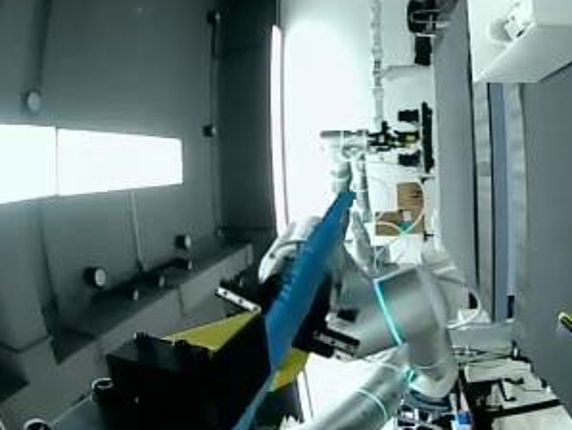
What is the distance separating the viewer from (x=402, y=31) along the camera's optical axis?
3842 millimetres

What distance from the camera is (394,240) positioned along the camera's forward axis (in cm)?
444.0

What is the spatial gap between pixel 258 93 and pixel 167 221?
75.23 inches

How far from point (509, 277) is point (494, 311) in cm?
14.9

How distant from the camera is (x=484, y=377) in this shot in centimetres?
221.0

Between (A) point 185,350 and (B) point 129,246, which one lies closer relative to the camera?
(A) point 185,350

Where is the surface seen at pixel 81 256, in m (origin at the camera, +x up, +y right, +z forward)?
(-0.346, -1.632, 2.868)

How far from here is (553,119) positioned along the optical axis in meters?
0.622

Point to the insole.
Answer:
(306, 279)

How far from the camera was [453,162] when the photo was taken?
190.4cm

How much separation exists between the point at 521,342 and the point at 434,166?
3.176 m

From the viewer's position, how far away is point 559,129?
23.80 inches

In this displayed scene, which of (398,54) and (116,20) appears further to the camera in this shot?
(398,54)

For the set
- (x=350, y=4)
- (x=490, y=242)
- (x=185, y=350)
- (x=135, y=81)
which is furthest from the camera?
(x=350, y=4)

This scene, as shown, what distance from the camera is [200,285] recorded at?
12.990 feet

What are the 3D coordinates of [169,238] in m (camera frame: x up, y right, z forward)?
(-0.263, -1.231, 4.112)

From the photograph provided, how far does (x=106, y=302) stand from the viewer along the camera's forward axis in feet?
9.910

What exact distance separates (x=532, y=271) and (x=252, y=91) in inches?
175.23
